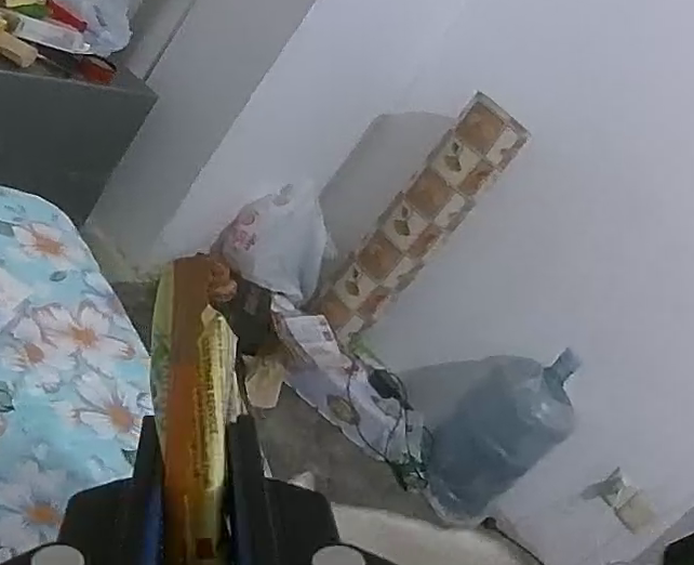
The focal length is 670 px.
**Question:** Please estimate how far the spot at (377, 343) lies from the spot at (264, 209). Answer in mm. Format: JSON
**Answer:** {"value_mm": 517}

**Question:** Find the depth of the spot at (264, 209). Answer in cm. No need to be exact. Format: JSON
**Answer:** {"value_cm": 164}

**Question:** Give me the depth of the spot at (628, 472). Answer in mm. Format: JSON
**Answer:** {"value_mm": 1621}

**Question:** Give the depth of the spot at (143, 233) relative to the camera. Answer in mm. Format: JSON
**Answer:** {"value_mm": 1491}

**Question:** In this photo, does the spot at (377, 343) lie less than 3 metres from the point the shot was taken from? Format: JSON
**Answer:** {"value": true}

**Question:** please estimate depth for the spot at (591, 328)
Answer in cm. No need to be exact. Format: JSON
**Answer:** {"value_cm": 165}

